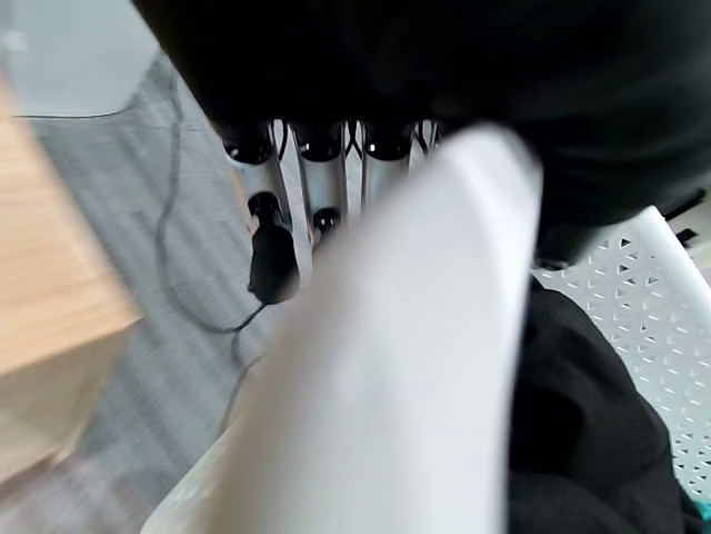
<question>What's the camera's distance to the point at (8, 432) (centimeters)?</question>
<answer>It's 36.8 cm away.</answer>
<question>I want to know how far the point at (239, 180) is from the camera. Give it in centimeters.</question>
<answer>10.3 cm.</answer>
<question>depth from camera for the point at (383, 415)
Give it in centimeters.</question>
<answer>That's 6.5 cm.</answer>
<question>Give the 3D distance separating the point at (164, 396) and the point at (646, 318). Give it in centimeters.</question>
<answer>70.2 cm or so.</answer>
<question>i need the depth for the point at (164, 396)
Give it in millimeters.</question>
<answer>Its depth is about 632 mm.</answer>
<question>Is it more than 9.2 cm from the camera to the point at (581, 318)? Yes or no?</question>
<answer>Yes</answer>
